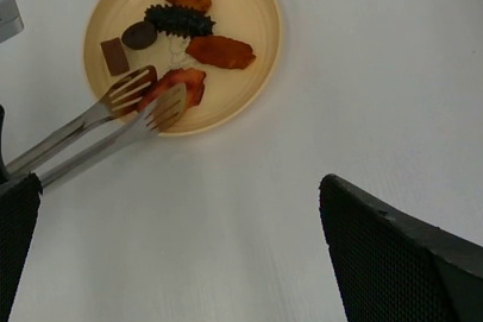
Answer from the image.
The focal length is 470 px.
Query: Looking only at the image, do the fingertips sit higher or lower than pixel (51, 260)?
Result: Higher.
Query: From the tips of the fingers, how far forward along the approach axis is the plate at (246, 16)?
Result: 29.7cm.
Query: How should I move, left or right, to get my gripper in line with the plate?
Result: Right.
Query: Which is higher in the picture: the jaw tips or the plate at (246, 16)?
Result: The plate at (246, 16).
